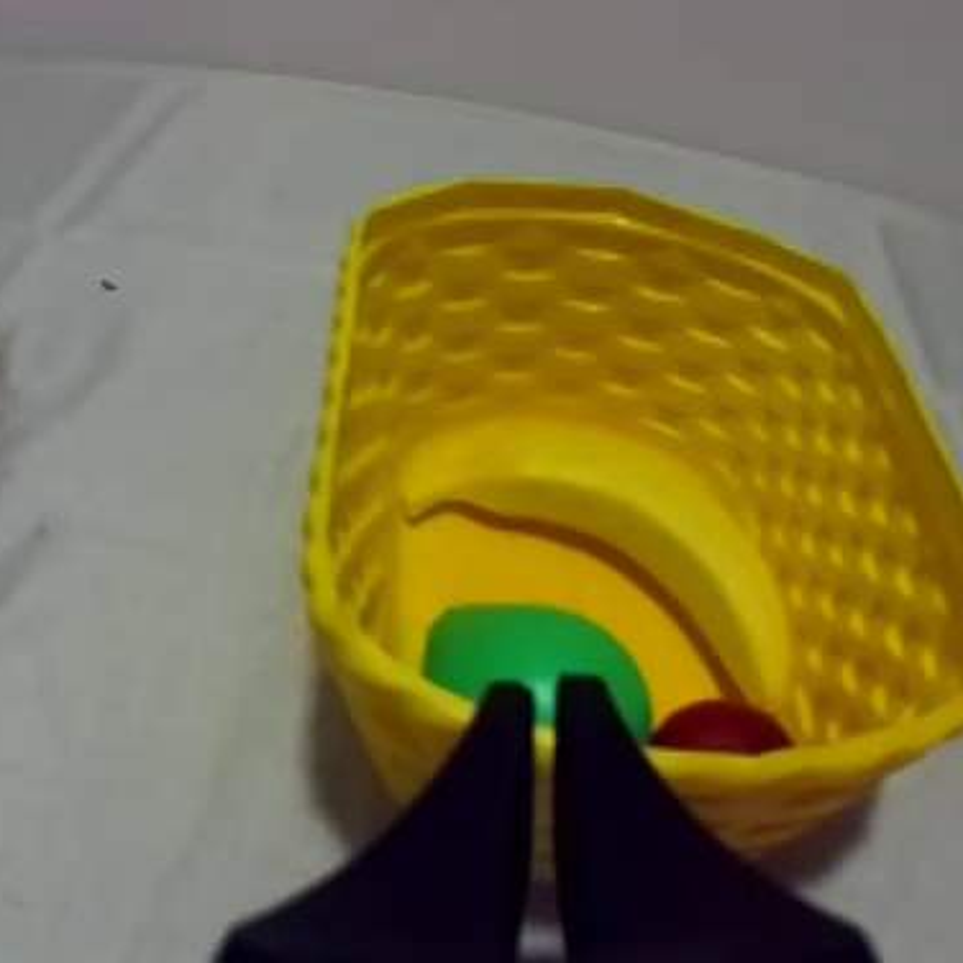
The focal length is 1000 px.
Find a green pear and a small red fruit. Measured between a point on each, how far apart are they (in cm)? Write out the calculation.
Green pear: pixel (521, 651), depth: about 26.5 cm
Small red fruit: pixel (720, 728), depth: about 27.3 cm
Offset in the image plane: about 6.0 cm
Depth offset = 27.3 - 26.5 = 0.8 cm
Straight-line distance = sqrt(offset in the image plane^2 + depth offset^2) = sqrt(6.0^2 + 0.8^2) = 6.1 cm
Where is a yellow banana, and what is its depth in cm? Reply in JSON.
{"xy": [631, 513], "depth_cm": 35.9}
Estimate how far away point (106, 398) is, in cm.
35.9
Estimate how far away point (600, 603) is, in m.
0.339
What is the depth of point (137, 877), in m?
0.238
